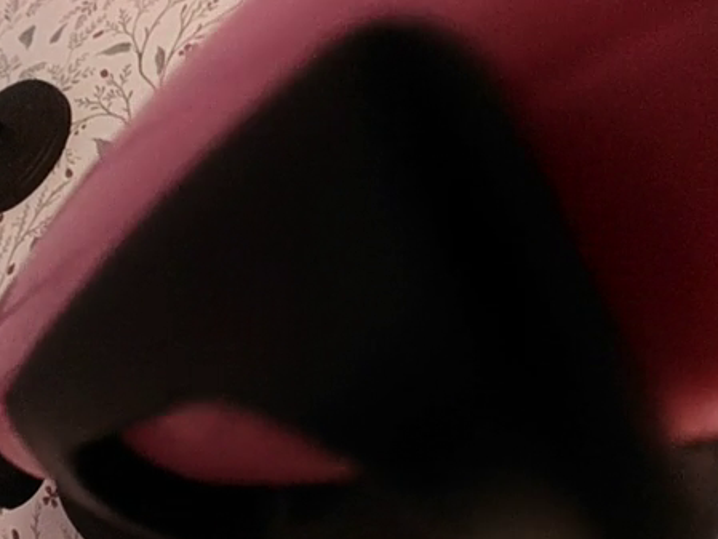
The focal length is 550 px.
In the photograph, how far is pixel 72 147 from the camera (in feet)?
1.102

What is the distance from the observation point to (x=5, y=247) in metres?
0.315

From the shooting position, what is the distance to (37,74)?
371 mm

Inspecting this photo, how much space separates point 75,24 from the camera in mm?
386

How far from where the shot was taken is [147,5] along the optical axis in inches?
14.97

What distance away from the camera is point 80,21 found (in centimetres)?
38.7

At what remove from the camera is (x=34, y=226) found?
318 millimetres
